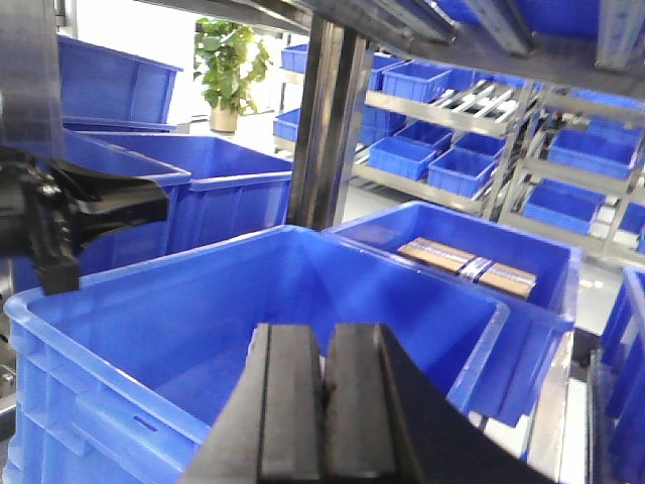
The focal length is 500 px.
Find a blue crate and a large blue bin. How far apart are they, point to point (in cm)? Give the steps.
Blue crate: pixel (131, 360), depth ≈ 50.4 cm
Large blue bin: pixel (111, 88), depth ≈ 118.9 cm
Difference across the image ≈ 55.0 cm
Depth difference = 118.9 - 50.4 = 68.5 cm
Total distance = √(difference across the image² + depth difference²) = √(55.0² + 68.5²) = 87.8 cm
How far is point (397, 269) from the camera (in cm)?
67.0
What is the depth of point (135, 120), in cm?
127.8
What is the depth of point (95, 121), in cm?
117.1
